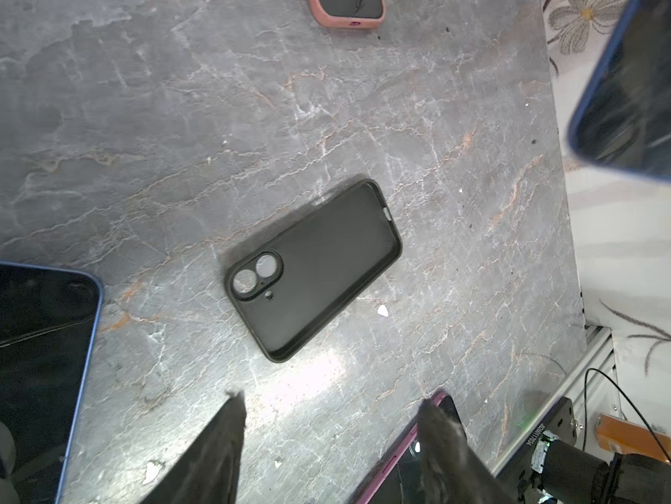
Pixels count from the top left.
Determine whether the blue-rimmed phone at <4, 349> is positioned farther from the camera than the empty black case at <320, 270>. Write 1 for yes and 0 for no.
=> 0
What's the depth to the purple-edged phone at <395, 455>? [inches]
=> 10.1 inches.
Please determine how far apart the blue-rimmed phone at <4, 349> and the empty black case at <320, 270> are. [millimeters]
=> 173 millimeters.
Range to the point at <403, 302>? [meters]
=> 0.271 meters.
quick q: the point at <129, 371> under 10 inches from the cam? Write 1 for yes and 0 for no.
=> 1
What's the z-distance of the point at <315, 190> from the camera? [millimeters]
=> 224 millimeters.
